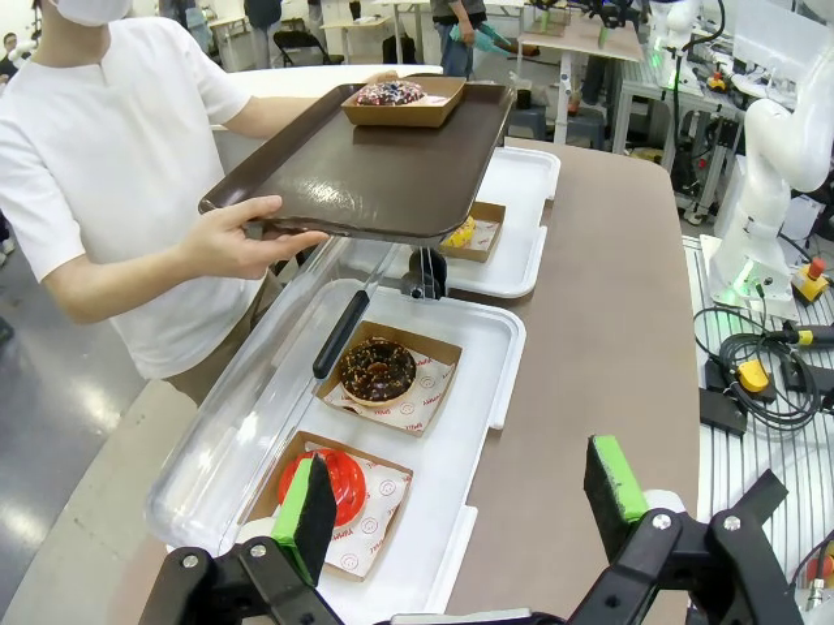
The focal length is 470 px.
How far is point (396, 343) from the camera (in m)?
0.607
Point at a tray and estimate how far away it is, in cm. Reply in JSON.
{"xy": [386, 182], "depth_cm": 49.3}
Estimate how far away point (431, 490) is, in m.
0.481
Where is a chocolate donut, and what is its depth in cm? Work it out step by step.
Location: (378, 371)
Endpoints: (347, 391), (407, 352)
Apparent size = sqrt((407 - 347)**2 + (391 - 352)**2) = 72 px
Real size ~ 9.0 cm
Distance = focal length * real size / apparent size = 470 * 9.0 / 72 = 58.8 cm
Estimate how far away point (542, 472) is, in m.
0.497
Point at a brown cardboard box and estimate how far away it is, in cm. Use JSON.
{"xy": [433, 348], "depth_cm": 59.5}
